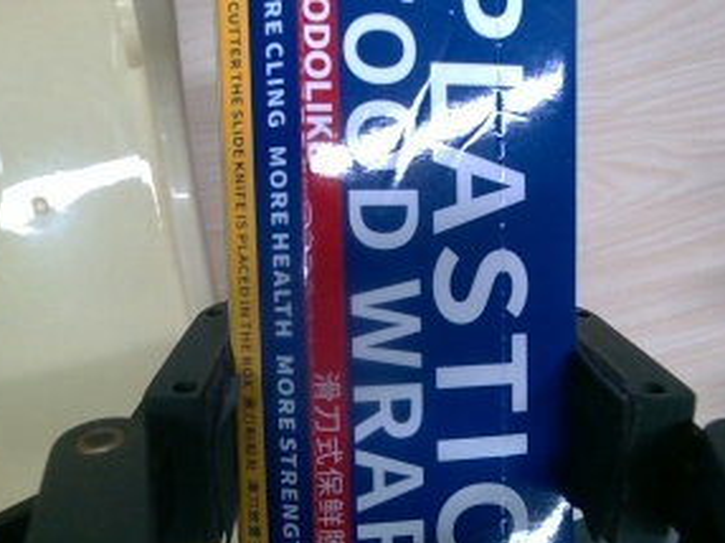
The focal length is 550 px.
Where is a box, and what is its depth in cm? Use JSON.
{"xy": [399, 102], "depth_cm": 7.9}
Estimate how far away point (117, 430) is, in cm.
7.0
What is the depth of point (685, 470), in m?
0.072
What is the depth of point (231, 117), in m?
0.079
